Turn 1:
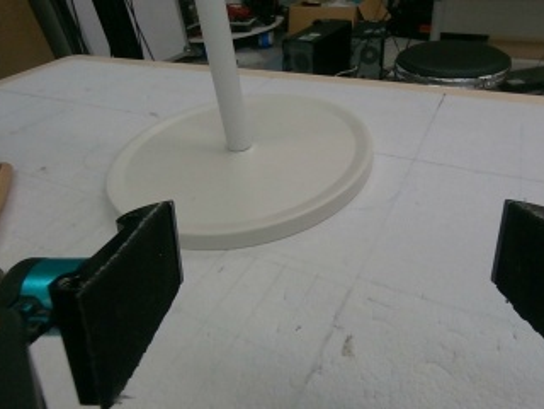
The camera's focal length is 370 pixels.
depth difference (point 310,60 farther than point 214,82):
1.337 m
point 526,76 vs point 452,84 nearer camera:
point 452,84
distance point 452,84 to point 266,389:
1.006 m
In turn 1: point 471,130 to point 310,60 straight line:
1.423 m
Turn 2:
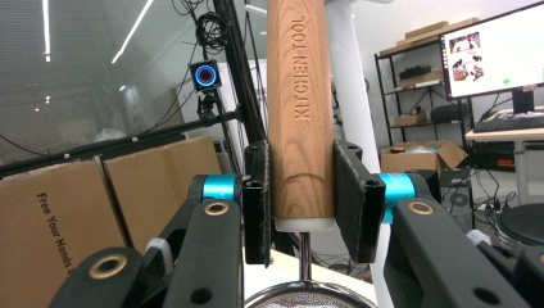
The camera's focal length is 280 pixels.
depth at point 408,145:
2.686 m
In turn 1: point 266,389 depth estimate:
0.153 m
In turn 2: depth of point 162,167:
1.924 m
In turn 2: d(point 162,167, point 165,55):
1.003 m
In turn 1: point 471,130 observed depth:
0.295 m
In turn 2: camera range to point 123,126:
2.096 m
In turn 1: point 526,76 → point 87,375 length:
2.213 m
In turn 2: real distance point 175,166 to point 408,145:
2.127 m
